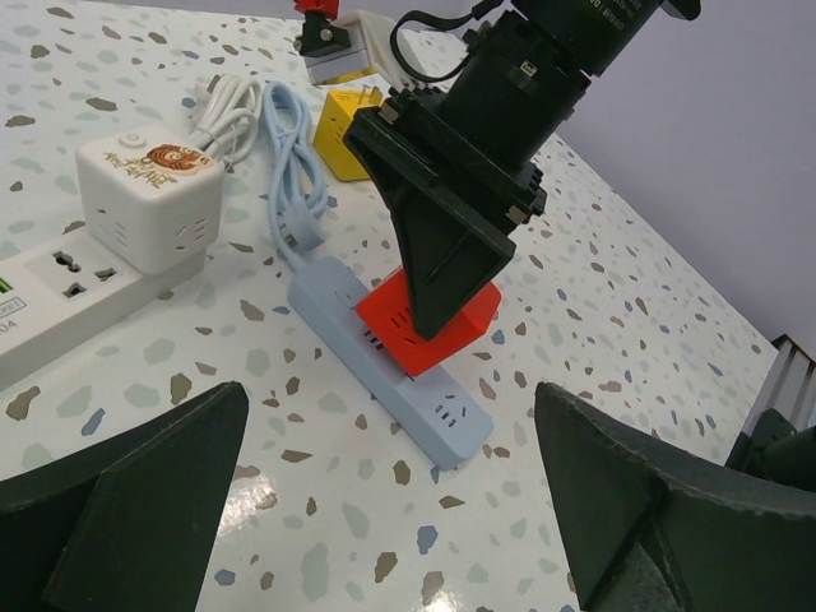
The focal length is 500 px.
Prompt: Sorting the white power strip at pixel (x=66, y=290) and the blue power strip at pixel (x=437, y=413) by pixel x in ascending order, which comes first, the white power strip at pixel (x=66, y=290) or the blue power strip at pixel (x=437, y=413)?
Response: the white power strip

Prompt: If the gripper was sweeping rightward in the camera view to line up with the white power strip at pixel (x=66, y=290) and stopped now, which describes its error, overshot or stopped short?
Response: overshot

Prompt: In a depth map from this camera where larger values mean farther, would the yellow cube at pixel (x=341, y=105) have a larger value than the white power strip at pixel (x=66, y=290)?
Response: yes

Prompt: With fake shallow focus locked on the nearest part of the scene, which of the white power strip at pixel (x=66, y=290) or the yellow cube at pixel (x=341, y=105) would look crisper?
Response: the white power strip

